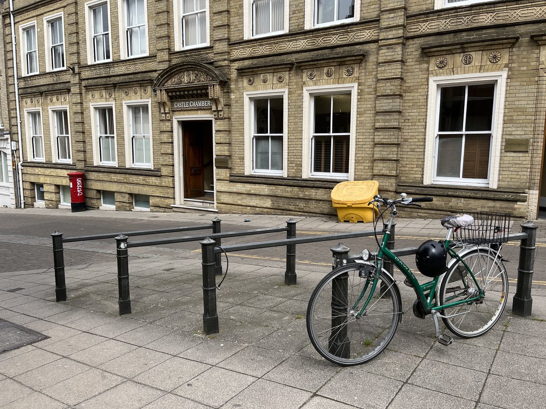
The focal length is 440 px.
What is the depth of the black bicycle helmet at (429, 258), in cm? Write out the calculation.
Opposite edges: (431, 239), (432, 277)
Actual span ~ 33.3 cm
Span in pixels = sqrt((432 - 431)**2 + (277 - 239)**2) = 38 px
Depth = focal length * actual span / span in pixels = 440 * 33.3 / 38 = 385.6 cm
